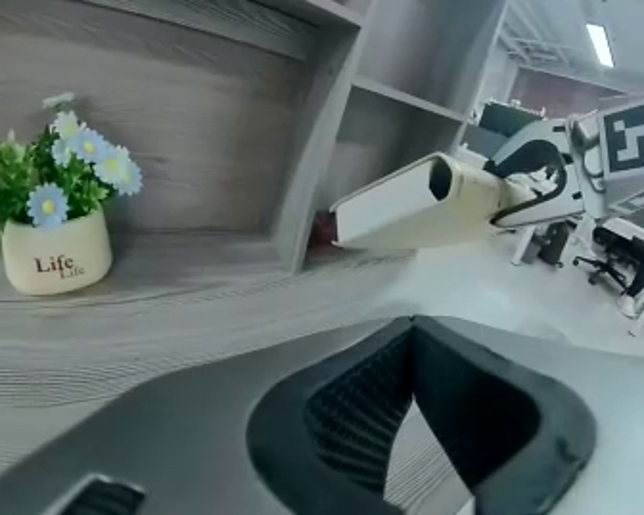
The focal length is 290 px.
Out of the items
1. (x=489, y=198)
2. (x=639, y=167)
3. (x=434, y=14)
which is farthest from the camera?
(x=434, y=14)

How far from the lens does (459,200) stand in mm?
219

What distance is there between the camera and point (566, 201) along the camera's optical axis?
20.1 centimetres

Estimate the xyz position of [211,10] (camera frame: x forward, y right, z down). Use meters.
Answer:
(0.270, -0.154, -0.273)

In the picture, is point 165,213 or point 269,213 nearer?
point 165,213

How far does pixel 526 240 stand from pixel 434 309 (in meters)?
2.346

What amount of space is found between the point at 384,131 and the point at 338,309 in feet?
1.113

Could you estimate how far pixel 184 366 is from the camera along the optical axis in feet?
0.935

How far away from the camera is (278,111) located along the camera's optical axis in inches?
15.72

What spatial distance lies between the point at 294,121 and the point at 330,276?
0.772ft

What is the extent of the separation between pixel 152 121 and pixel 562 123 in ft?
1.578

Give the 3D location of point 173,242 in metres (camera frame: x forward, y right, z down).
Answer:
(0.423, -0.211, -0.014)

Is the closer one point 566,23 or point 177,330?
point 177,330

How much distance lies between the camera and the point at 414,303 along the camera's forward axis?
429 mm

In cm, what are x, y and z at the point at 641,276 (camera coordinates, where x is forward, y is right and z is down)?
(175.2, 288.9, 44.6)

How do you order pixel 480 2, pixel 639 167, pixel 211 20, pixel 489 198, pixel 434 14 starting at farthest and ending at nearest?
1. pixel 434 14
2. pixel 480 2
3. pixel 211 20
4. pixel 489 198
5. pixel 639 167

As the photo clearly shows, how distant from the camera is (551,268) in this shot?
90.68 inches

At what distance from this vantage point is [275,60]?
34.8cm

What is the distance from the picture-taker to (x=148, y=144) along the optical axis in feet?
1.179

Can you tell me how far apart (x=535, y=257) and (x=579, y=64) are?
3426 millimetres

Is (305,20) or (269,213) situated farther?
(269,213)

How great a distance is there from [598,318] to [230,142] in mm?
2702

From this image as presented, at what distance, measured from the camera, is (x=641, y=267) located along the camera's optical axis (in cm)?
174.2
